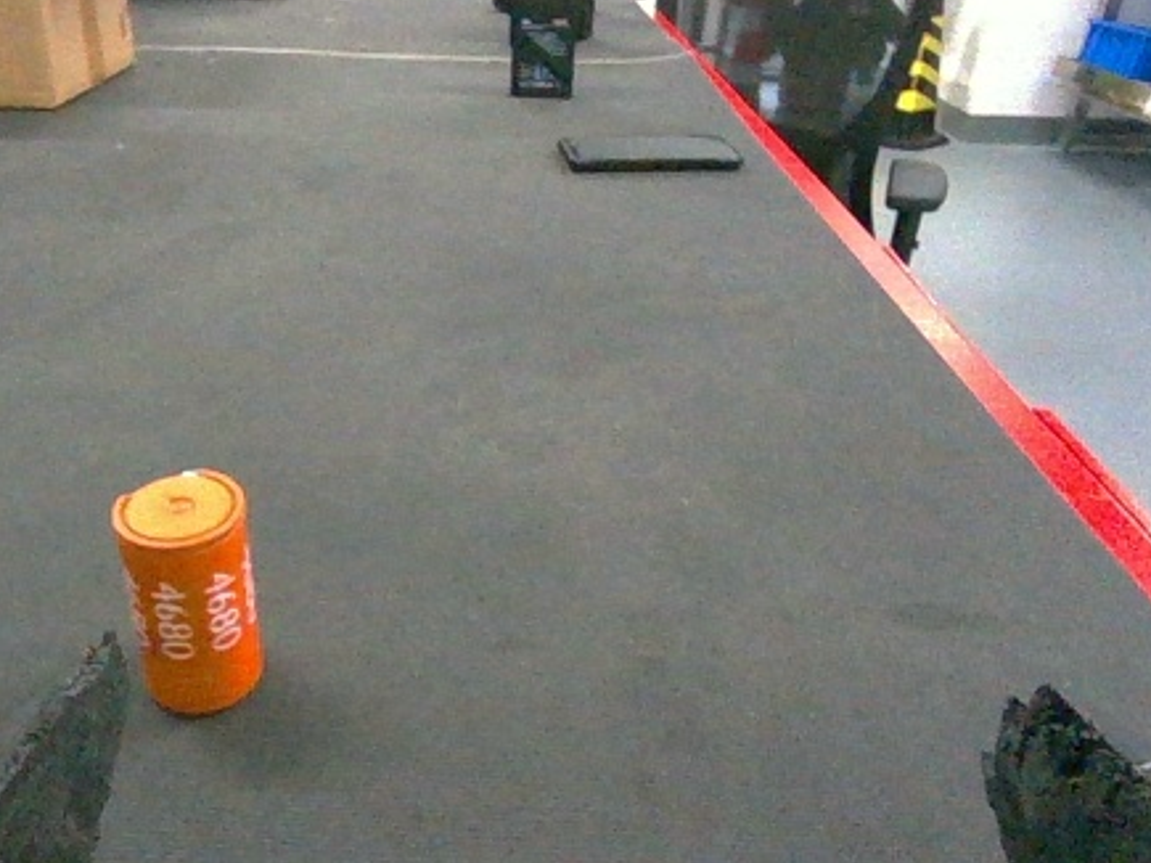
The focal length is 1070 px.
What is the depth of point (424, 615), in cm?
44.3
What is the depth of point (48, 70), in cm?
114.2
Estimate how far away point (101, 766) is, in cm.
9.7
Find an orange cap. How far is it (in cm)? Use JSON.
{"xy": [191, 591], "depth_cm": 36.0}
